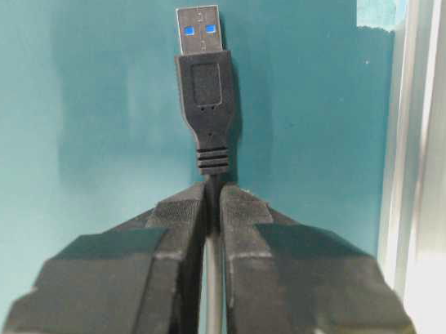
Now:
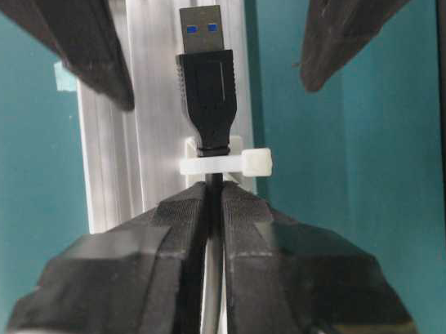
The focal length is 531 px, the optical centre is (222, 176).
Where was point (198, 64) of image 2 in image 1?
moved
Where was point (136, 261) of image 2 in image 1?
on the gripper
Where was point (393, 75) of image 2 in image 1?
out of view
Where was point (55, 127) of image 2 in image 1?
[306, 69]
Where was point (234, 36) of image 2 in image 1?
out of view
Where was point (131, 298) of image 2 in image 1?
on the gripper
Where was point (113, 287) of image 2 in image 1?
on the gripper
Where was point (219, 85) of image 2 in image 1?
moved
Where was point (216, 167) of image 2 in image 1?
moved
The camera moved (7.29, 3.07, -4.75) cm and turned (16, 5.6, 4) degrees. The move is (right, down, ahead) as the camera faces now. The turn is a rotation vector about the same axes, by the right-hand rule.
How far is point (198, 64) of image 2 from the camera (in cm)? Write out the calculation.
Match in image 1: it moved, so can't triangulate
Estimated depth ~ 14.9 cm
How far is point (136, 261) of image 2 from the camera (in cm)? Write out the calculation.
Match in image 1: it moves with the camera, so can't triangulate
Estimated depth ~ 8.1 cm
